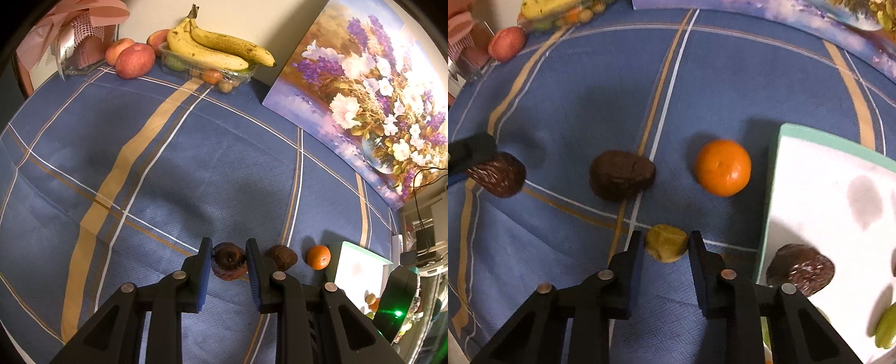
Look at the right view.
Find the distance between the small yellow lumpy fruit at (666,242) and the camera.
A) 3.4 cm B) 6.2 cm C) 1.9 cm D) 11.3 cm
D
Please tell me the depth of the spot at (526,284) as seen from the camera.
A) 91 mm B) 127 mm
B
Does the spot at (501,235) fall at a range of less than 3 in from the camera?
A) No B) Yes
A
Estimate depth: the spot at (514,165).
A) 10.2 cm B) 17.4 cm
A
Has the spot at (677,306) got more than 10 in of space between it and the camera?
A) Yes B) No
B
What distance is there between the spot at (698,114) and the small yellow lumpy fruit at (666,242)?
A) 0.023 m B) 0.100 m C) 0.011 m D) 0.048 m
B
